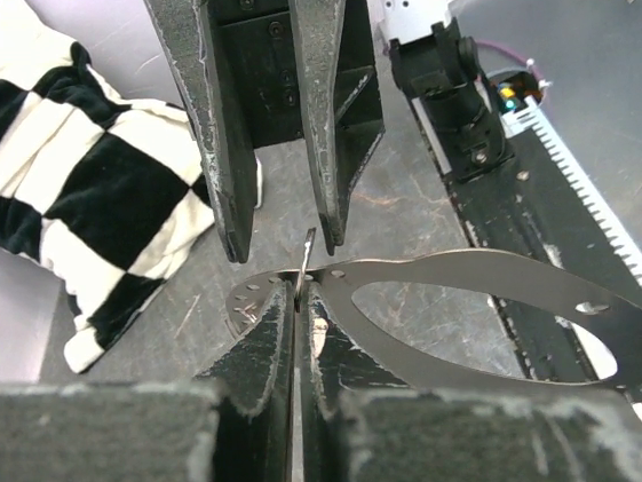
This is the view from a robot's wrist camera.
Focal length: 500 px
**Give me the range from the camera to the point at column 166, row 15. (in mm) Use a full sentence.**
From the lens, the point at column 166, row 15 is about 148 mm away.

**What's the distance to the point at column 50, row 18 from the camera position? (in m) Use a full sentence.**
Along the camera's viewing axis, the point at column 50, row 18 is 0.752 m out.

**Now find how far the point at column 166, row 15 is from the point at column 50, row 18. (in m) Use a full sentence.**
Measured in 3D, the distance from the point at column 50, row 18 to the point at column 166, row 15 is 0.767 m.

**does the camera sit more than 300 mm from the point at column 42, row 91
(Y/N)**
Y

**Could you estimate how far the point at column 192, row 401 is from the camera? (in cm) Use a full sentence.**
Seen from the camera, the point at column 192, row 401 lies at a depth of 3.3 cm.

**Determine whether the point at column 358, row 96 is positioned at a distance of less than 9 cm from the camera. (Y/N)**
N

